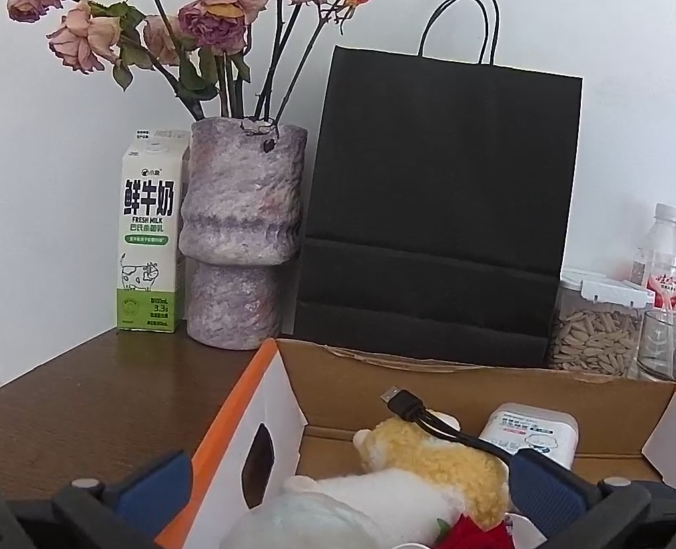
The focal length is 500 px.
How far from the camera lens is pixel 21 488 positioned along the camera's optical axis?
0.23 meters

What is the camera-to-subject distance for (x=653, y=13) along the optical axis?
492 millimetres

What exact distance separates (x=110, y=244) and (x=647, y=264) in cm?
69.3

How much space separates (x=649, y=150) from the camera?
0.52 m

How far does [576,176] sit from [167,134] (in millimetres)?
484

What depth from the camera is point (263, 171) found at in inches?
19.13

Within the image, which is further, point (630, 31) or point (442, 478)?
point (630, 31)

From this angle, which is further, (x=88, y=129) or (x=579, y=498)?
(x=88, y=129)

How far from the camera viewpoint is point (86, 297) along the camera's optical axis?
66.8 cm

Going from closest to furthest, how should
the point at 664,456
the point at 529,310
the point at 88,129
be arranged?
1. the point at 664,456
2. the point at 529,310
3. the point at 88,129

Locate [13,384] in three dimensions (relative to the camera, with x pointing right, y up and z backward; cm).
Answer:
(-29.0, -8.9, -36.7)

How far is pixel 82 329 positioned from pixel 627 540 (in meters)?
0.75

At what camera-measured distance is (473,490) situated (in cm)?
21.1

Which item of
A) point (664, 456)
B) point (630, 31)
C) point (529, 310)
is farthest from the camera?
point (630, 31)

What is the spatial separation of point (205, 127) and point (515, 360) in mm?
391

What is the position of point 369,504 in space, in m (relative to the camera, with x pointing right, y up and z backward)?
(0.014, -0.100, -0.201)

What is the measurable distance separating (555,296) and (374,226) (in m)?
0.19

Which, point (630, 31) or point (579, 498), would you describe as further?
point (630, 31)

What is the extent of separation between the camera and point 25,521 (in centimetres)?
7.4

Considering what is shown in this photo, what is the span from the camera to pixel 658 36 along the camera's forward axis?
49.6 cm

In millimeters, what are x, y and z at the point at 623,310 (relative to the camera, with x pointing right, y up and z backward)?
(291, -31, -448)

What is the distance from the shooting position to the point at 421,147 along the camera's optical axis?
0.47 meters

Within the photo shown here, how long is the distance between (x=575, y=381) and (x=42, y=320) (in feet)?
2.42
